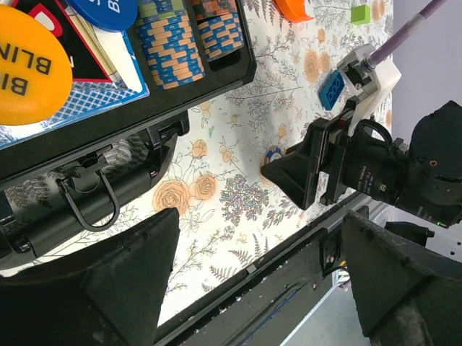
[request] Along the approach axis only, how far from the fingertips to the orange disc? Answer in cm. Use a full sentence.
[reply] Looking down the gripper's axis, the fingertips are behind the orange disc by 3.5 cm.
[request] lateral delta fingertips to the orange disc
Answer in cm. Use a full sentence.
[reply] Compared with the fingertips, the orange disc sits off to the side by 10.2 cm left.
